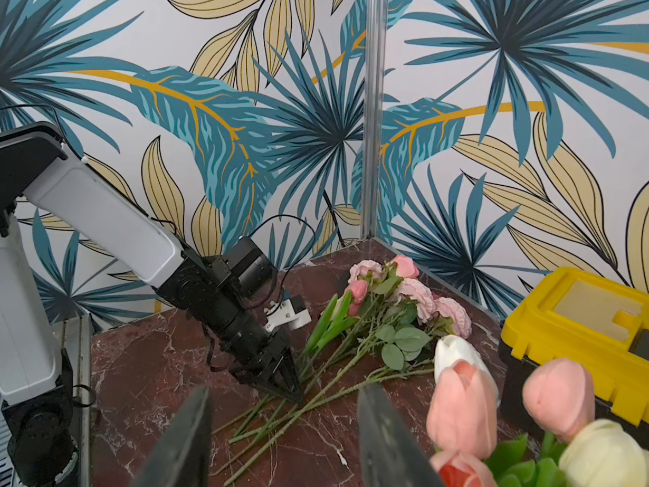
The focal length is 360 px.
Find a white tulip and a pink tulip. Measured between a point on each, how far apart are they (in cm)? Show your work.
White tulip: at (455, 350), depth ≈ 23.5 cm
Pink tulip: at (560, 383), depth ≈ 20.9 cm
Difference in the image plane ≈ 5.0 cm
Depth difference = 23.5 - 20.9 = 2.6 cm
Straight-line distance = sqrt(difference in the image plane^2 + depth difference^2) = sqrt(5.0^2 + 2.6^2) = 5.6 cm
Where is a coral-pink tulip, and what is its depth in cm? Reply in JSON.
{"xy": [468, 479], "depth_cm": 15.3}
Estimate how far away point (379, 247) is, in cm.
93.9
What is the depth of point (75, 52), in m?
0.605
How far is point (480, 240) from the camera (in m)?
0.728
